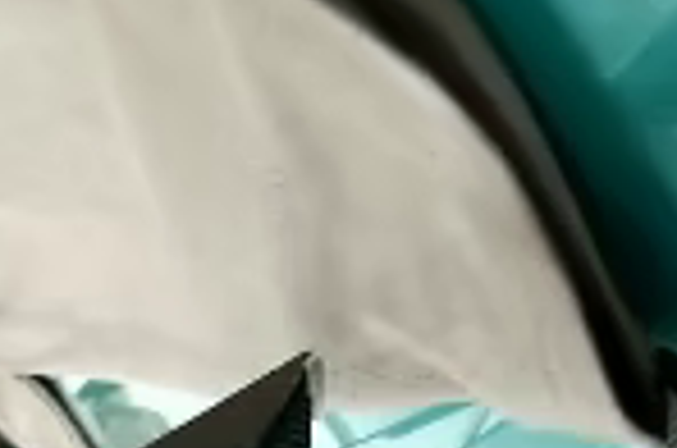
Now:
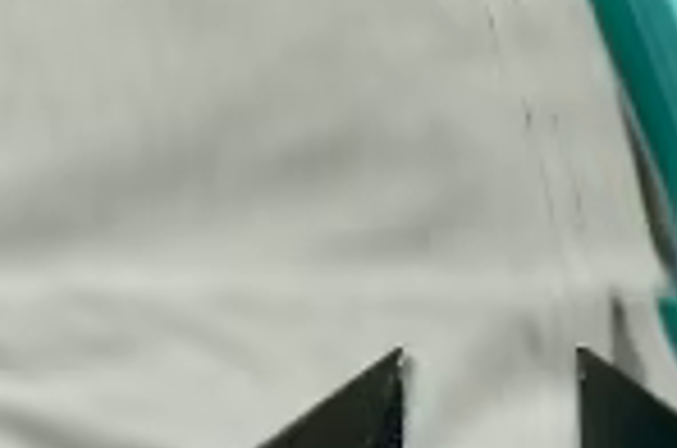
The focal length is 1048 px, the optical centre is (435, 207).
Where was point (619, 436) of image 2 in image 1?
on the gripper
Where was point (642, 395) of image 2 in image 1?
on the gripper
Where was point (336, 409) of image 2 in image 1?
on the gripper
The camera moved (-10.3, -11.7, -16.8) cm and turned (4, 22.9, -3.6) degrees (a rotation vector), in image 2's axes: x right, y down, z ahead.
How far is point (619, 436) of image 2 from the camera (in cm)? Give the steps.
Match in image 1: it moves with the camera, so can't triangulate
Depth by eye ≈ 15.6 cm
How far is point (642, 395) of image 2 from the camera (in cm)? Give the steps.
Match in image 1: it moves with the camera, so can't triangulate
Depth by eye ≈ 17.1 cm
